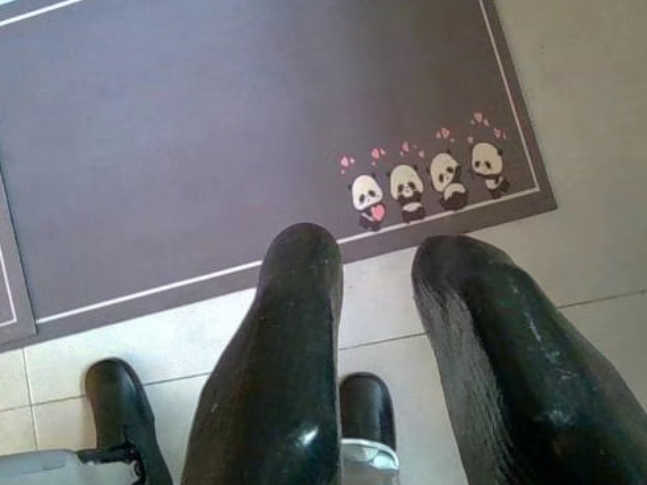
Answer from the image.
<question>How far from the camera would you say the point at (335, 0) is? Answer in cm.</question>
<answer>About 66 cm from the camera.</answer>
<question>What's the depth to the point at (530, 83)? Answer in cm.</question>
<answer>About 63 cm from the camera.</answer>
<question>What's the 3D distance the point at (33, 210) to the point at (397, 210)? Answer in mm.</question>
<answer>My estimate is 463 mm.</answer>
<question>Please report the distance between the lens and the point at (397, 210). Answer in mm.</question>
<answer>Roughly 641 mm from the viewpoint.</answer>
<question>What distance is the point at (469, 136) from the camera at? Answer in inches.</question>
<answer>Approximately 25 in.</answer>
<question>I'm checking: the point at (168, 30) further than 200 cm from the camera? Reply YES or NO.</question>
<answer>NO</answer>
